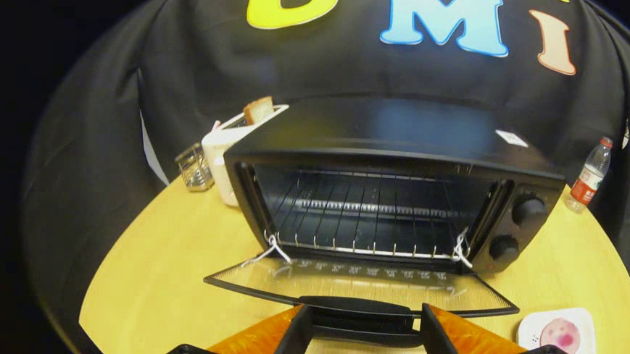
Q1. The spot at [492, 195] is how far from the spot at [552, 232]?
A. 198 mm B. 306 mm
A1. B. 306 mm

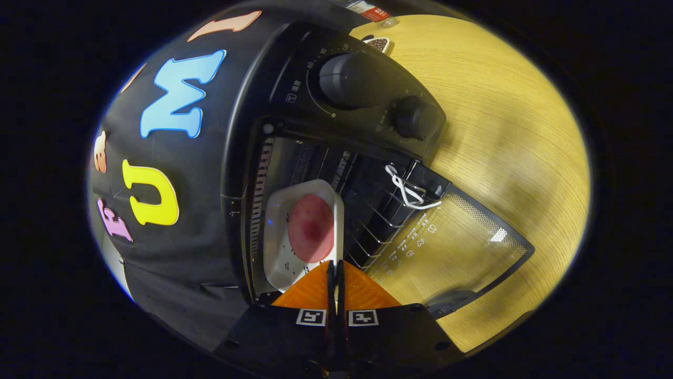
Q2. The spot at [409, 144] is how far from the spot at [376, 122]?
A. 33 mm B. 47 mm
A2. B. 47 mm

